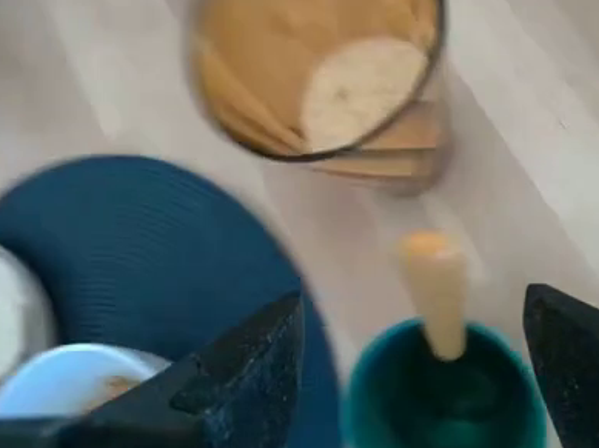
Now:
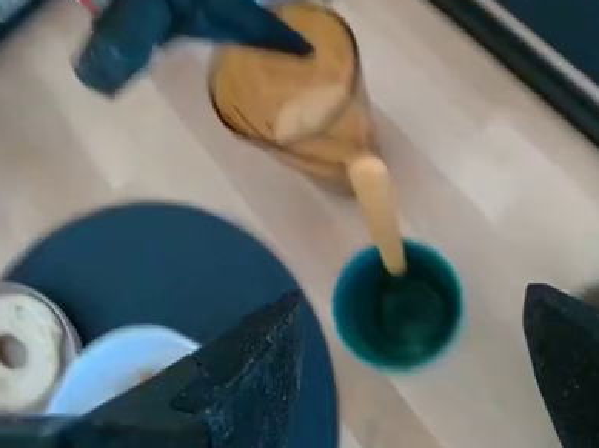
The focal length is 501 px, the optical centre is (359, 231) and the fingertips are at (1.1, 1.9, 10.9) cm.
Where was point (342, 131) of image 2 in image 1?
[390, 143]
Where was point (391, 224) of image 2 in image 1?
[454, 305]
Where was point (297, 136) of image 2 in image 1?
[328, 149]
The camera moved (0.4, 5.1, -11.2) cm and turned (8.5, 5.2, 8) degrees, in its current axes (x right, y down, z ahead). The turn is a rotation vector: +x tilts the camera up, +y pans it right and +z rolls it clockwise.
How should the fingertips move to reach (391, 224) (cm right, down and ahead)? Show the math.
Match in image 1: (454, 305)
Lens distortion: small
Corrected for the turn = (454, 305) rotated by (-8.5, -5.2, -8) degrees = (425, 370)
Disparity in y = 370 - 224 = 146 px
Pixels from centre = 370 - 231 = 139 px
Depth = (focal length * move down - pixels from centre * move ahead) / disparity = (501 * 5.1 - 139 * (-11.2)) / 146 = (2555.1 - (-1556.8)) / 146 = 4111.9 / 146 = 28.2 cm
Right of the camera = (x - centre x) * depth / focal length = (391 - 359) * 28.2 / 501 = 1.8 cm
Down from the camera = (y - centre y) * depth / focal length = (224 - 231) * 28.2 / 501 = -0.4 cm
From the fingertips = (right, down, depth) - fingertips = (1.8, -0.4, 28.2) - (1.1, 1.9, 10.9) = (0.7, -2.3, 17.3) cm
Between the fingers? no
